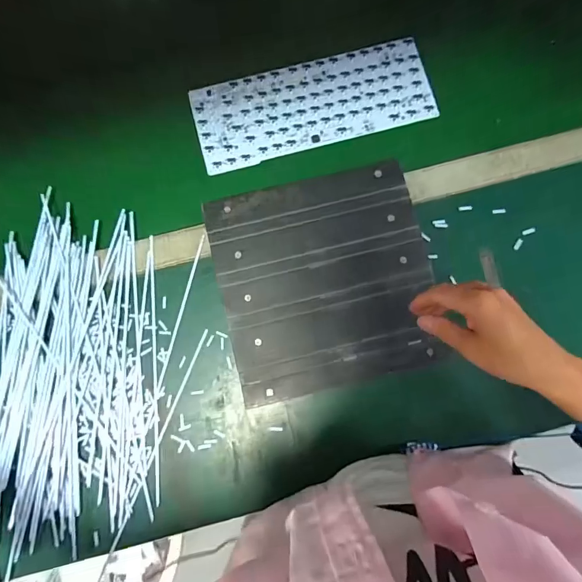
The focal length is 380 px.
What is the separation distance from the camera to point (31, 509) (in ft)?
1.39

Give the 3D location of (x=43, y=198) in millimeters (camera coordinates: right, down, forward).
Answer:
(-307, -115, 475)

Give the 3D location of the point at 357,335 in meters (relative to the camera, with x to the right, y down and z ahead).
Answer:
(0.076, 0.051, 0.439)

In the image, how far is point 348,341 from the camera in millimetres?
439

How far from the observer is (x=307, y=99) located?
1.666 feet

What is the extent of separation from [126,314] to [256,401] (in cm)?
18.7

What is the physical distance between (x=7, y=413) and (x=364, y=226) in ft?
1.54

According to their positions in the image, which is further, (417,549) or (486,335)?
(486,335)

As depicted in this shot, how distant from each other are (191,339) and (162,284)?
76 millimetres

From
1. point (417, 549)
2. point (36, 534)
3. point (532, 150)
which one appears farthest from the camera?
point (532, 150)

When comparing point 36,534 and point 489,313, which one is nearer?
point 489,313

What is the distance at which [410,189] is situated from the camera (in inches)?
19.07

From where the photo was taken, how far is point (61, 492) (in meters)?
0.43

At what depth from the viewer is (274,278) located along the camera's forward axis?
0.45m

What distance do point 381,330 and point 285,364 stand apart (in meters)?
0.12

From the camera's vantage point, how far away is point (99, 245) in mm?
474

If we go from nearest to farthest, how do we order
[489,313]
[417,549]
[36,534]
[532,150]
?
1. [417,549]
2. [489,313]
3. [36,534]
4. [532,150]

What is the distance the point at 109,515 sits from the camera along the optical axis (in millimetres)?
424

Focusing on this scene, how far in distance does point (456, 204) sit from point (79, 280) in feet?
1.55

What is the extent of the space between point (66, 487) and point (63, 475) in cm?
1.3

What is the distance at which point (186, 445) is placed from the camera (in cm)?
43.8

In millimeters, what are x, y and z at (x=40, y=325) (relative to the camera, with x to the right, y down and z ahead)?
(-297, 40, 453)
